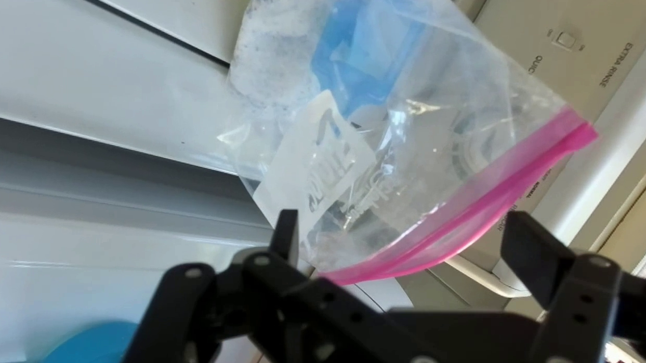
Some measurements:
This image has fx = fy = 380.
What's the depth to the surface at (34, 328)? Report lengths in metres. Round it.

0.31 metres.

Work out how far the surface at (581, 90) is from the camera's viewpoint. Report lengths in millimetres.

368 millimetres.

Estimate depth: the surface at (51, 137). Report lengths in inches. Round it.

12 inches.

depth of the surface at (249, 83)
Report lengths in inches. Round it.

12 inches.

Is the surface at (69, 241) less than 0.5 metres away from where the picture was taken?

Yes.

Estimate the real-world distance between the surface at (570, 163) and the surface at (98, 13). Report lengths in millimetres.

415 millimetres.

